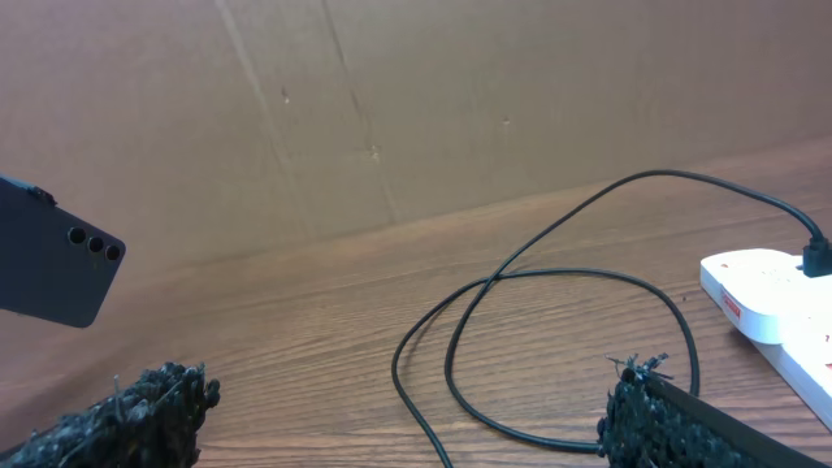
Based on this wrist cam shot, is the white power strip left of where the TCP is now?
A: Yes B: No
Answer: B
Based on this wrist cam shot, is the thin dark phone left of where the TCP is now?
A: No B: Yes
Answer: B
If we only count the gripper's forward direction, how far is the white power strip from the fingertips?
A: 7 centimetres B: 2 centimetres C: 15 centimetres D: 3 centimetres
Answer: C
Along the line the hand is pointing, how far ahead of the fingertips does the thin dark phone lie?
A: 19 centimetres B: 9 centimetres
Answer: A
